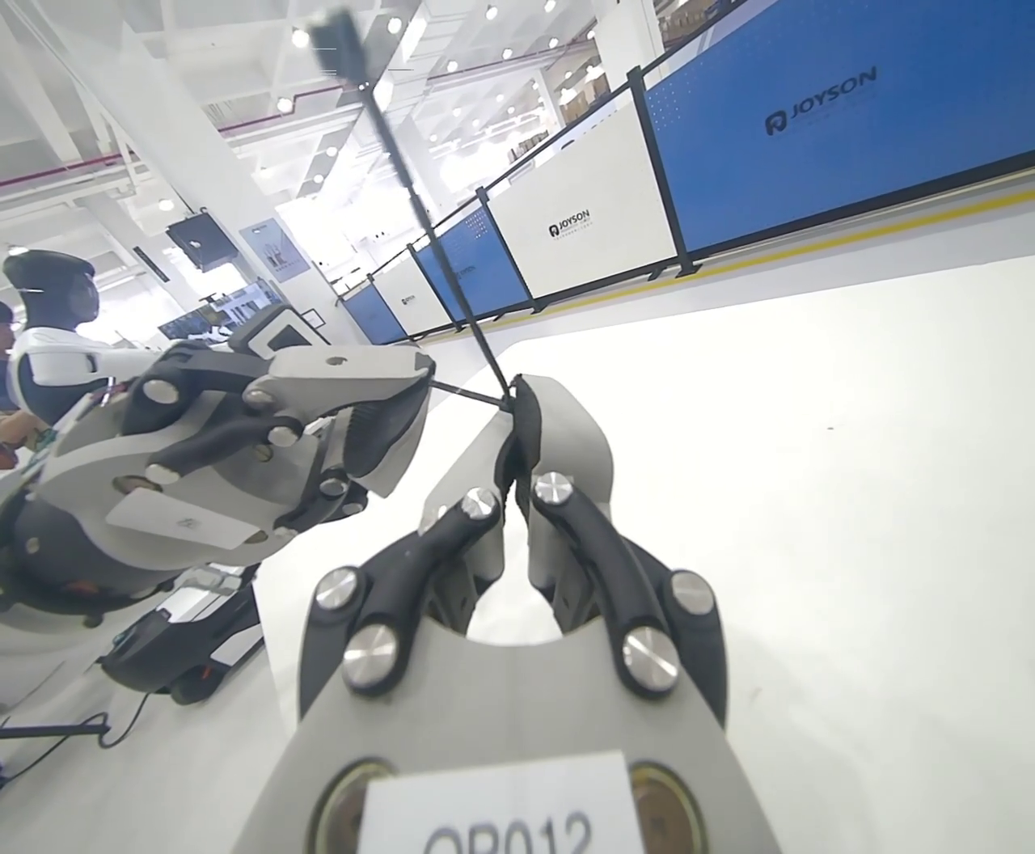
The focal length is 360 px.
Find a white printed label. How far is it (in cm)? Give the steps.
Position in the image: (572, 805)
Edge pixels: (365, 803), (632, 803)
Size in pixels = 632 - 365 = 267 px
True size ≈ 3.3 cm
Depth = focal length · true size / size in pixels = 360 · 3.3 / 267 = 4.4 cm
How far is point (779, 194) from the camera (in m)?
1.574
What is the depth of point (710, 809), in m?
0.046
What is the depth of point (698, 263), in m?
2.137
